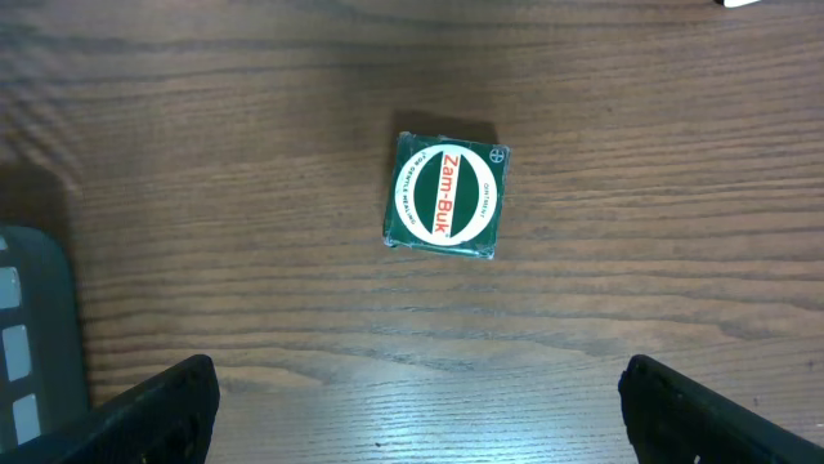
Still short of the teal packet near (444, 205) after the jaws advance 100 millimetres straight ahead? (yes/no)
Yes.
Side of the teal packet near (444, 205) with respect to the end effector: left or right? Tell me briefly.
Right, no doubt.
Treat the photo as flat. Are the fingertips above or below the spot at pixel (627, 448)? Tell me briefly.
In the photo, the fingertips are above the spot at pixel (627, 448).
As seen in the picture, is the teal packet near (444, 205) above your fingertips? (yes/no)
Yes.
